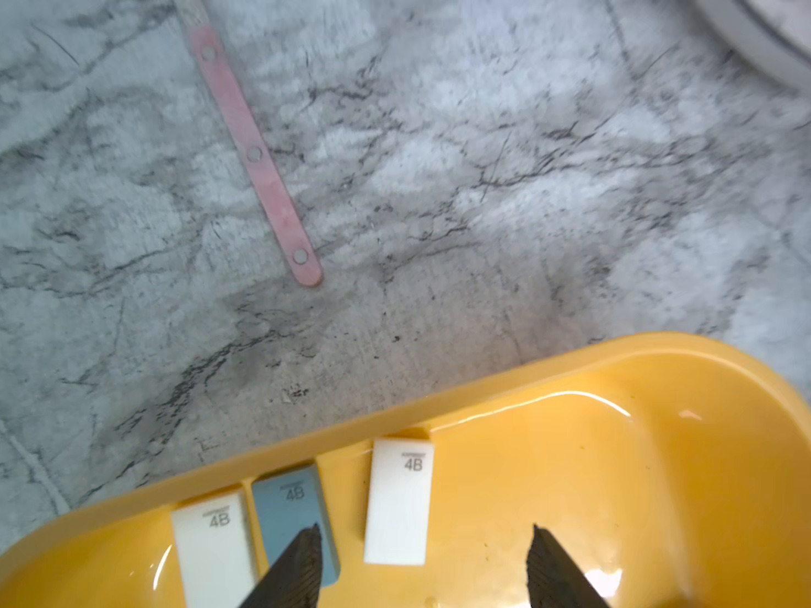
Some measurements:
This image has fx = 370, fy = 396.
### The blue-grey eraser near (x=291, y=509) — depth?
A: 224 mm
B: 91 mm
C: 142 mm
C

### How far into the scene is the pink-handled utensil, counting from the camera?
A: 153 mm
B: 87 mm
A

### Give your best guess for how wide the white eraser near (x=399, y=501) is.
24 mm

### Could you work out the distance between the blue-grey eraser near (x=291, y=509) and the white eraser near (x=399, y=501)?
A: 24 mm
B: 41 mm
B

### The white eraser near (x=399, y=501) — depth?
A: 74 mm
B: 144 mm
B

